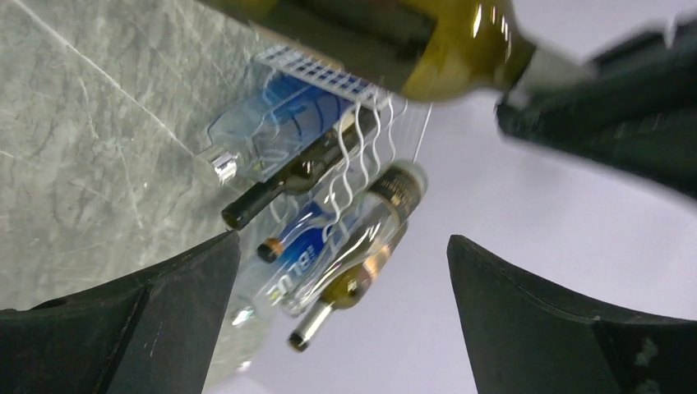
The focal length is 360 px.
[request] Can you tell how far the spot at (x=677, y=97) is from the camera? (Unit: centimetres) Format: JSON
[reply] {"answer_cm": 13.4}
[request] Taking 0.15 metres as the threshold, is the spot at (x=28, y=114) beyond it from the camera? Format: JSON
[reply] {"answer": true}
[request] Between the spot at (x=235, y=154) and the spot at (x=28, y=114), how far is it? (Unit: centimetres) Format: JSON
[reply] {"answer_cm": 13.9}
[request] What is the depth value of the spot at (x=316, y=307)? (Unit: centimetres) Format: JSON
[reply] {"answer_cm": 50.4}
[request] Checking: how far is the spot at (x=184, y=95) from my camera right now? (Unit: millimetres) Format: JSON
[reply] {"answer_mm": 312}
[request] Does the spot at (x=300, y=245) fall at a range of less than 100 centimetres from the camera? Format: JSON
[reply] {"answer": true}
